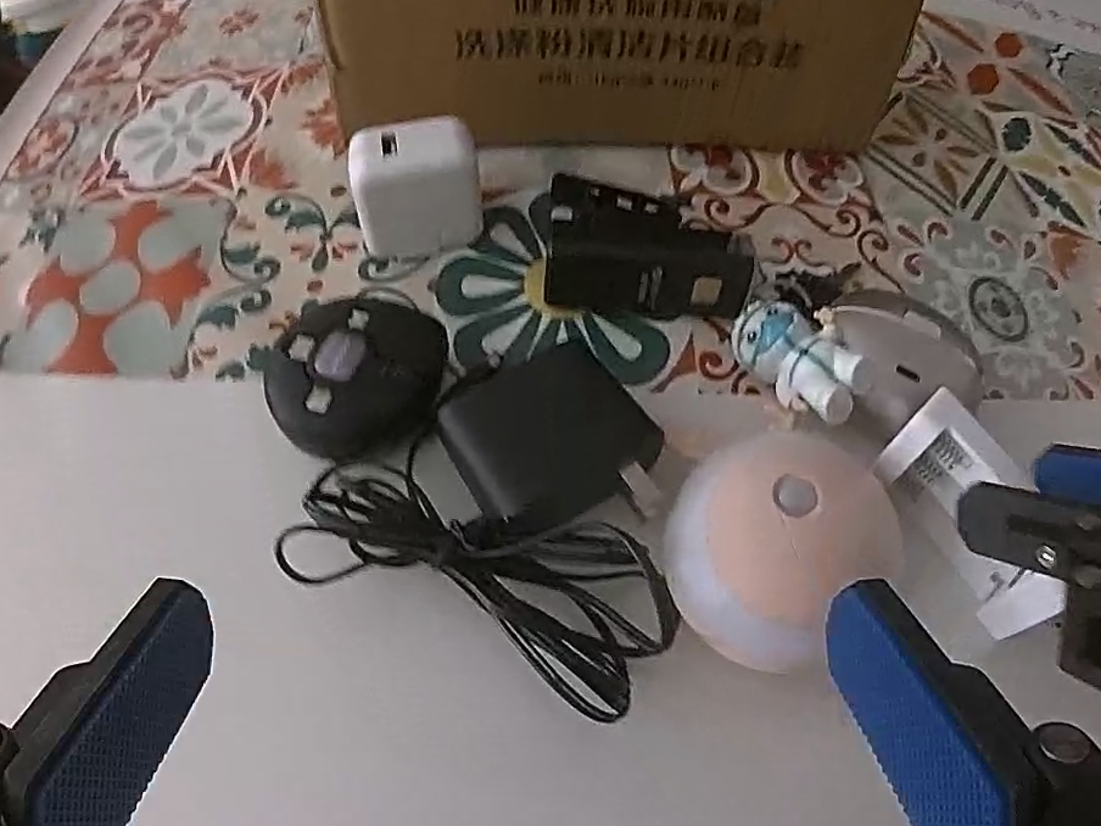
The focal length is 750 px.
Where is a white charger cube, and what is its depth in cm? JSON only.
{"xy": [415, 173], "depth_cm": 24.7}
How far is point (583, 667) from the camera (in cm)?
18.6
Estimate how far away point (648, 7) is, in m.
0.239
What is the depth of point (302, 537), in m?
0.222
